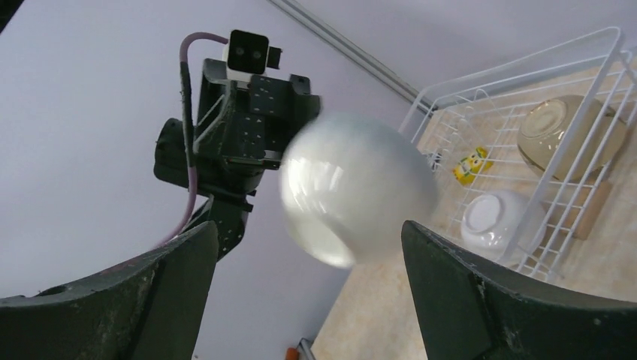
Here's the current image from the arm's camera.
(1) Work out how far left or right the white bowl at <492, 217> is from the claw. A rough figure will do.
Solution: 23 cm right
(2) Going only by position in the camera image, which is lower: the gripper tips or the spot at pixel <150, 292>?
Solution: the spot at pixel <150, 292>
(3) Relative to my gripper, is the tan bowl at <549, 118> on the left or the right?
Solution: right
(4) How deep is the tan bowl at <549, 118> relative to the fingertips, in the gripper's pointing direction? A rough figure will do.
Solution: 24 cm
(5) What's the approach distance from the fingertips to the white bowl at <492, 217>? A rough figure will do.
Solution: 16 cm
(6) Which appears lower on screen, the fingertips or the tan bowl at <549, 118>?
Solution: the fingertips
